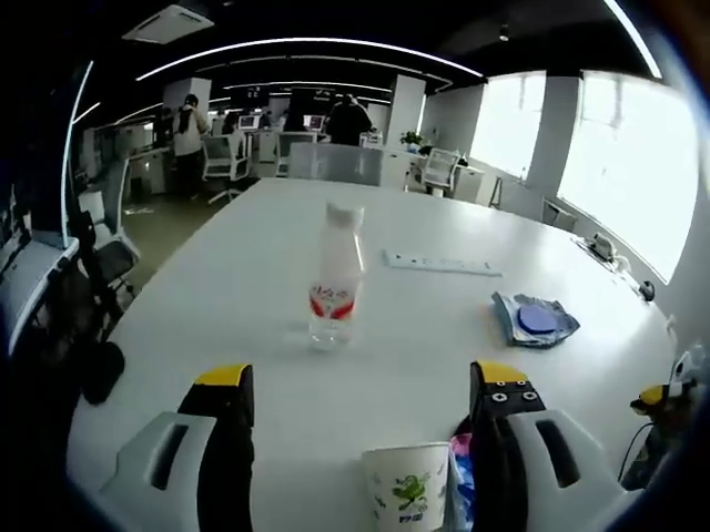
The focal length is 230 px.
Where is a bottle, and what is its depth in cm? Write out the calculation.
Location: (334, 293)
Opposite edges: (318, 274), (360, 282)
Apparent size = sqrt((360 - 318)**2 + (282 - 274)**2) = 43 px
Actual size ~ 4.0 cm
Distance from the camera = focal length * actual size / apparent size = 230 * 4.0 / 43 = 21.4 cm
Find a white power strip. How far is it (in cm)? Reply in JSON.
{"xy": [395, 259], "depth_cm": 47.1}
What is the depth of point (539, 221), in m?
1.288
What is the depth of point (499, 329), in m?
0.334
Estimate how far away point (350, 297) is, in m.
0.221
